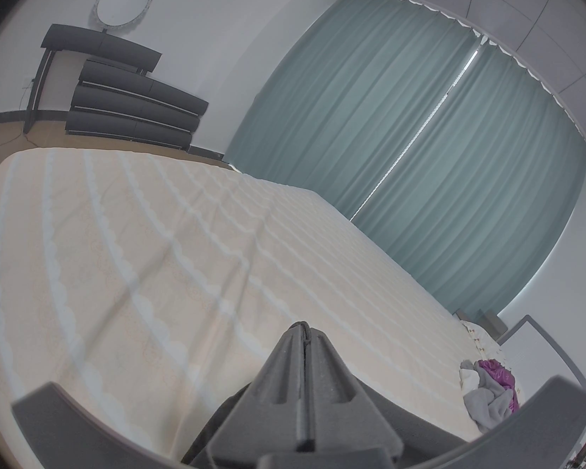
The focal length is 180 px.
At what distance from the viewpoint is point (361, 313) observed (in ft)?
1.181

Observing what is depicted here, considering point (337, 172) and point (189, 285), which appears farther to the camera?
point (337, 172)

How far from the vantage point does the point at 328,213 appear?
39.32 inches

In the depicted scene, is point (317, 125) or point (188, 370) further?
point (317, 125)

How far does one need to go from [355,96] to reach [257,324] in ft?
5.943

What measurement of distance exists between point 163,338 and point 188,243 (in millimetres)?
145

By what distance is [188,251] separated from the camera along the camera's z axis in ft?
0.777

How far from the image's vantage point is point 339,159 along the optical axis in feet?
4.795

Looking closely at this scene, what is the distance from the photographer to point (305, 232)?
0.546 metres

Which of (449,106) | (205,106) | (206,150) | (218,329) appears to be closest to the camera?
(218,329)

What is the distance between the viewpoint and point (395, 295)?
1.871 feet

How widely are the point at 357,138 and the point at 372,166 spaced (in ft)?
0.918

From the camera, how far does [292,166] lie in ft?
5.403

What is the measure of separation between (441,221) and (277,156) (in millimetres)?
1569

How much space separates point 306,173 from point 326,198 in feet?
0.981

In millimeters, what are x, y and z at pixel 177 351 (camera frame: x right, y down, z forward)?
(-108, 106, 134)

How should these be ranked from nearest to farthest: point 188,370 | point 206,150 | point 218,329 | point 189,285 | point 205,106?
1. point 188,370
2. point 218,329
3. point 189,285
4. point 205,106
5. point 206,150

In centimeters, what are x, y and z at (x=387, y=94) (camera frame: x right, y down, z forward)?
(77.5, -118.8, 119.0)

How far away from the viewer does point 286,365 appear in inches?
2.57

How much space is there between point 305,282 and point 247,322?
6.16 inches

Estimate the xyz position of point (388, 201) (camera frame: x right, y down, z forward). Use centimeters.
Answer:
(76.2, -27.0, 133.4)

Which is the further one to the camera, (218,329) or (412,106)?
(412,106)

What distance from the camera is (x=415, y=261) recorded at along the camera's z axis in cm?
129.4
